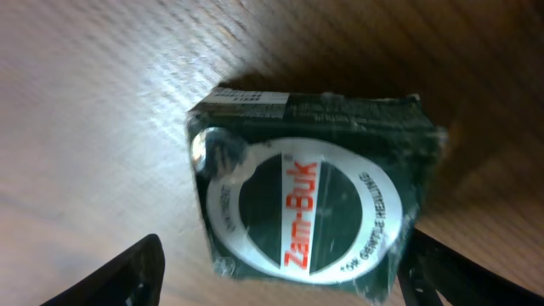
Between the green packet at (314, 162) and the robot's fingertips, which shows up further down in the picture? In the picture, the robot's fingertips appear further down.
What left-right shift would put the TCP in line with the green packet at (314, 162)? That's 1.1 centimeters right.
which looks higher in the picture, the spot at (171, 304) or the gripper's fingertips In the picture, the gripper's fingertips appear higher than the spot at (171, 304).
